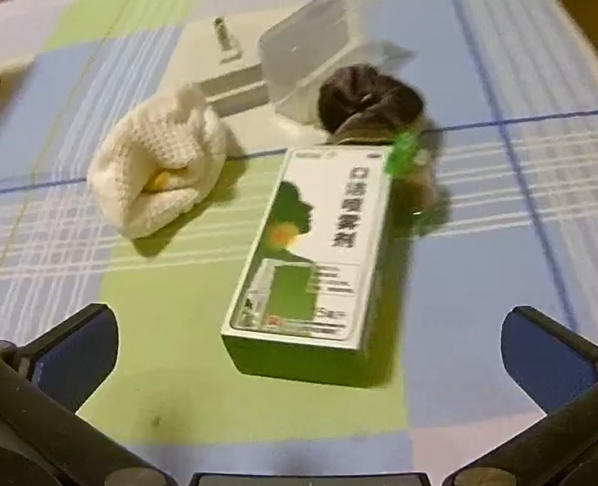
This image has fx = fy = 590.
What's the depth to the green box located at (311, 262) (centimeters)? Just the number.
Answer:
25.3
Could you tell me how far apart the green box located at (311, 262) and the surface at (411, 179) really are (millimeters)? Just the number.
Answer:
64
